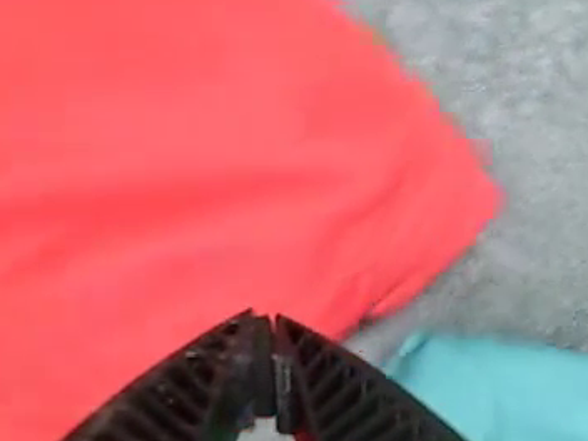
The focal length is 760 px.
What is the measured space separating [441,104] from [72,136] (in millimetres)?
114

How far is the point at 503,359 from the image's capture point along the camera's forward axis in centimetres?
24.6

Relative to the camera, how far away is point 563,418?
251 millimetres

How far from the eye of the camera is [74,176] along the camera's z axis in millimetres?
224

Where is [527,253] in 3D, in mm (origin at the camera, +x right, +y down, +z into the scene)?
(82, 11, 263)

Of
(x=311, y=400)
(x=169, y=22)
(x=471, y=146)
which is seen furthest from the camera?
(x=471, y=146)

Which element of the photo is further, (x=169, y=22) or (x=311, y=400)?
(x=169, y=22)

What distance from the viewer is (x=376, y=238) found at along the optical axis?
0.817ft

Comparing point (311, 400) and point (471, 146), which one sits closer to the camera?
point (311, 400)

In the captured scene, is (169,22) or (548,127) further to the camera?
(548,127)

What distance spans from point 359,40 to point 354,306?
0.09 meters

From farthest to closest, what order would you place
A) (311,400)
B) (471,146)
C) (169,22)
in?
(471,146) > (169,22) > (311,400)

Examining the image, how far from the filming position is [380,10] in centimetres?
23.3

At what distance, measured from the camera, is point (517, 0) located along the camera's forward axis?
0.794ft

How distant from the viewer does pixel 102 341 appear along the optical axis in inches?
9.32

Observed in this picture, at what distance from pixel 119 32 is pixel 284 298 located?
0.313 feet

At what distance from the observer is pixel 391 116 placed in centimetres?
24.1

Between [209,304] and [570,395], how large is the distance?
0.12 m

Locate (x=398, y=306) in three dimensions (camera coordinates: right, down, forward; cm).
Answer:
(3.6, 2.9, 25.6)

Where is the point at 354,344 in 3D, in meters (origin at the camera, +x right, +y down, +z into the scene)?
(0.021, 0.042, 0.256)

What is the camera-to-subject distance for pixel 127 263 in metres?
0.23

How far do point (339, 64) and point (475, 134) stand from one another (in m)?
0.05
